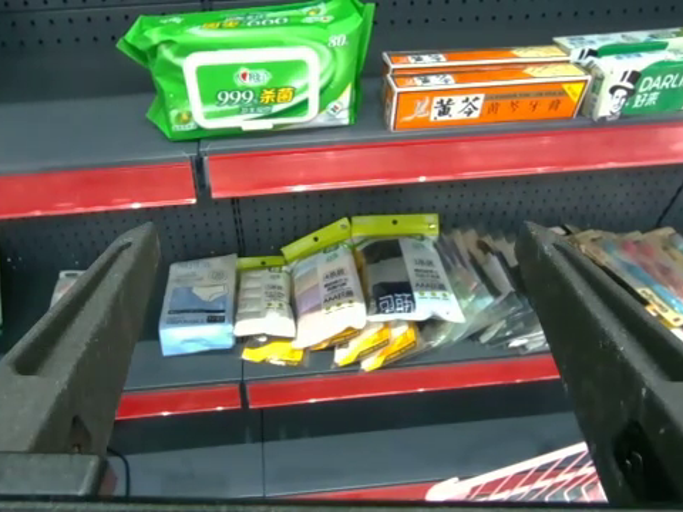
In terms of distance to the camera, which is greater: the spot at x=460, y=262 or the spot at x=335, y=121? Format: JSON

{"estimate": "spot at x=460, y=262"}

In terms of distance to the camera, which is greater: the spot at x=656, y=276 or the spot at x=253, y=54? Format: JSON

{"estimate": "spot at x=656, y=276"}

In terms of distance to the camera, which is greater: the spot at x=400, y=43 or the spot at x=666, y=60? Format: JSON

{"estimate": "spot at x=400, y=43"}

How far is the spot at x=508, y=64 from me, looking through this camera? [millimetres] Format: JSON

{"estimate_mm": 481}

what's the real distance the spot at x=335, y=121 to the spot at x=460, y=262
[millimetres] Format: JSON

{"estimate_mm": 481}

